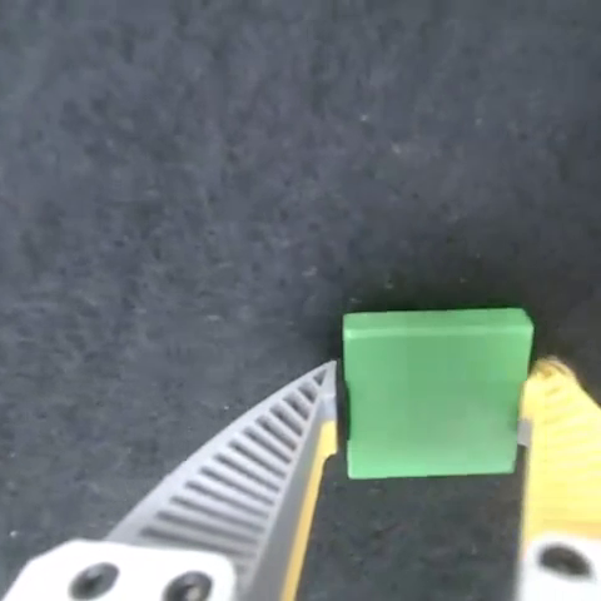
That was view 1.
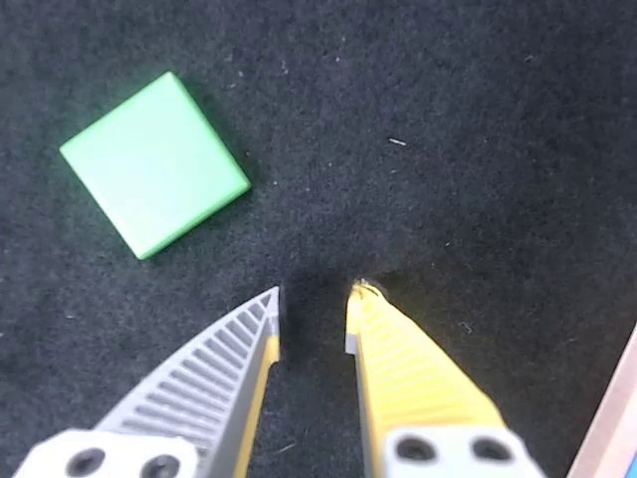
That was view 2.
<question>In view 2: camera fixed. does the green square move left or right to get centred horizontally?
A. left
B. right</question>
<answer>B</answer>
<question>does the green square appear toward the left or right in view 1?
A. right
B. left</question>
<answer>A</answer>
